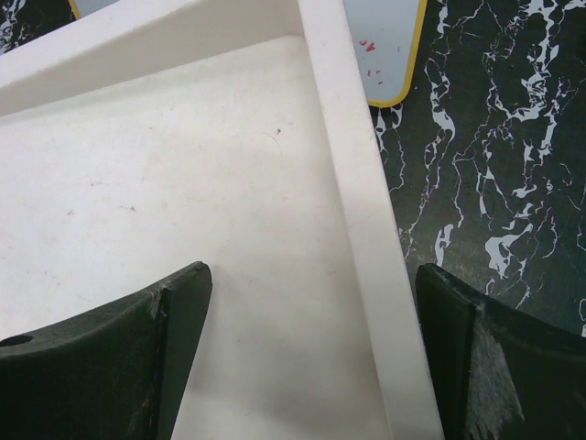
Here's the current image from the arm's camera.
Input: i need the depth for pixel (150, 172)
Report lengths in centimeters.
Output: Along the camera's viewing axis, pixel (150, 172) is 16.8 cm out.
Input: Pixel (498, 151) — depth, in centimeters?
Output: Looking through the camera, pixel (498, 151) is about 36.9 cm away.
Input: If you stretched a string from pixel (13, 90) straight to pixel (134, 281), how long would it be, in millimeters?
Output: The distance separating pixel (13, 90) and pixel (134, 281) is roughly 99 mm.
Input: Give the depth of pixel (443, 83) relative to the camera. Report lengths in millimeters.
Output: Relative to the camera, pixel (443, 83) sits at a depth of 388 mm.
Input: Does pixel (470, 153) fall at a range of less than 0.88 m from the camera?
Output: yes
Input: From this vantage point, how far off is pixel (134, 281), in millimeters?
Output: The camera is separated from pixel (134, 281) by 168 mm.
